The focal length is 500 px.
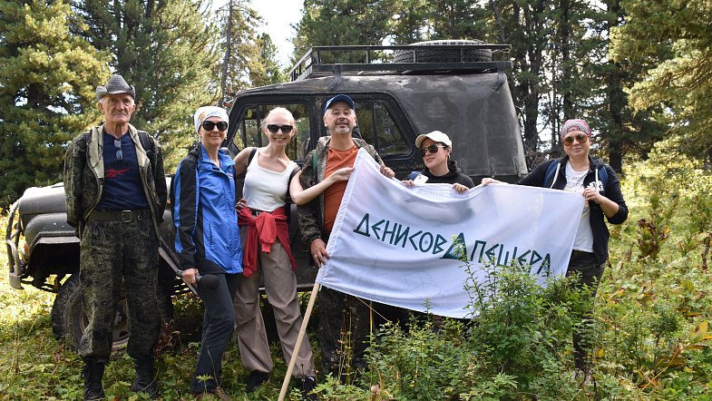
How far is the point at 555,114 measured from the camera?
29.0 meters

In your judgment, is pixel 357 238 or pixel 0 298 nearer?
pixel 357 238

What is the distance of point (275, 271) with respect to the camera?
3820mm

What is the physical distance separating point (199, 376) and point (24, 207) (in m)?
2.55

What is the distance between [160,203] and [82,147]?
64cm

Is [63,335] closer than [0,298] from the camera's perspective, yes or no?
Yes

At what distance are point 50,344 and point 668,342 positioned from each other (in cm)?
539

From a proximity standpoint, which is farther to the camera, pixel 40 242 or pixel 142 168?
pixel 40 242

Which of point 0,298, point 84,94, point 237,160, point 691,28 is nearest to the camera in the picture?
point 237,160

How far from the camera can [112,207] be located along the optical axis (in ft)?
11.6

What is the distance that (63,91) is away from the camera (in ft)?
59.2

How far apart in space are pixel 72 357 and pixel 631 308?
5.13 meters

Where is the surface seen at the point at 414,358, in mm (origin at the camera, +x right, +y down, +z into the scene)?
(341, 929, 2963)

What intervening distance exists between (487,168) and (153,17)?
20.9m

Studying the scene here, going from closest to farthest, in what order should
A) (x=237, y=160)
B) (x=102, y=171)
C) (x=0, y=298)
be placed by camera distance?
(x=102, y=171) → (x=237, y=160) → (x=0, y=298)

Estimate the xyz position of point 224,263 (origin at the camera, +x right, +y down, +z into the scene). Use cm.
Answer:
(-92, 44, 353)

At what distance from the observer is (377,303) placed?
13.4ft

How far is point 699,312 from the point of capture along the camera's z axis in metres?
4.83

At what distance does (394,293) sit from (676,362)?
2.07 m

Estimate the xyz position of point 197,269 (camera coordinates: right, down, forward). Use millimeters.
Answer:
(-1078, 471, 3426)

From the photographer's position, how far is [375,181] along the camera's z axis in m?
3.89

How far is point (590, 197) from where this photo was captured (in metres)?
3.64

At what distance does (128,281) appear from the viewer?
3656 mm
